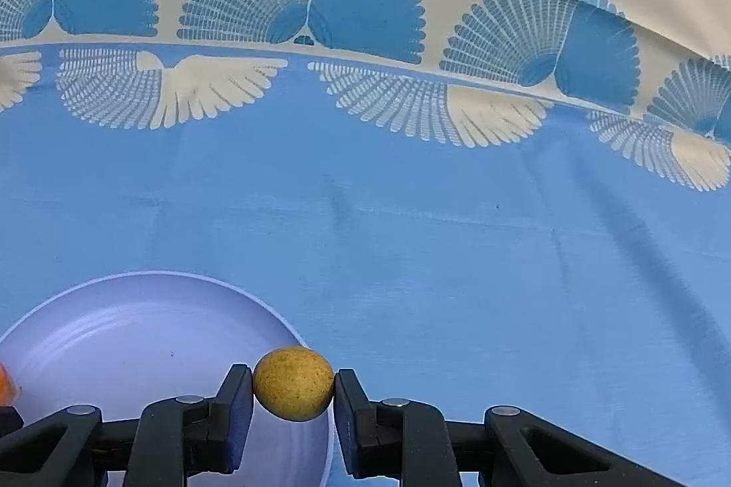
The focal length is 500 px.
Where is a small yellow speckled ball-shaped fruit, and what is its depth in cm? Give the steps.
Pixel: (292, 379)
Endpoints: (293, 346), (293, 420)
Span in the image = 420 - 346 = 74 px
True span ≈ 2.2 cm
Depth = focal length × true span / span in the image = 500 × 2.2 / 74 = 14.9 cm
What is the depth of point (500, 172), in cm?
41.9
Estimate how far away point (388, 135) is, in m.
0.451
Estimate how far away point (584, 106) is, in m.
0.520
